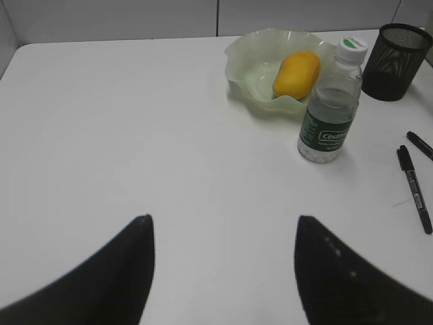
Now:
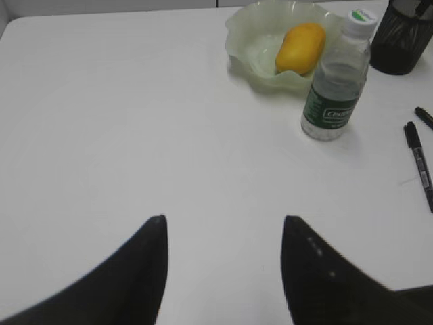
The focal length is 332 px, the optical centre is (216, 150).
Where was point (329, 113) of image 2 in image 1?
[324, 135]
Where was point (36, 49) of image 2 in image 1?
[42, 73]
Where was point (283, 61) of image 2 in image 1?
[280, 87]
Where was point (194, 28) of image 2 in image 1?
[195, 55]
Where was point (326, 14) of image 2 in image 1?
[320, 43]
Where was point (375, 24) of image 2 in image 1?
[365, 51]
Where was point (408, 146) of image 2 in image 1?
[402, 169]
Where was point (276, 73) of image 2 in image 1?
[273, 98]
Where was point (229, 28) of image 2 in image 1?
[228, 56]
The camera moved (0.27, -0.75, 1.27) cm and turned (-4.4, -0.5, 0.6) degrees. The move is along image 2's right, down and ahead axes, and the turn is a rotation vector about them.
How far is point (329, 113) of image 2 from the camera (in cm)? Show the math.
Match in image 1: (324, 135)
Lens distortion: small
With the camera's turn undone = (324, 135) rotated by (4.4, 0.5, -0.6) degrees = (328, 108)
Parallax in y = 108 - 113 = -5 px, too small to triangulate
Depth ~ 41.4 cm
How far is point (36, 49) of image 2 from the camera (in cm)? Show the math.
Match in image 1: (42, 73)
Lens distortion: small
With the camera's turn undone = (42, 73) rotated by (4.4, 0.5, -0.6) degrees = (41, 48)
Parallax in x = 41 - 36 = 5 px, too small to triangulate
Depth ~ 57.0 cm
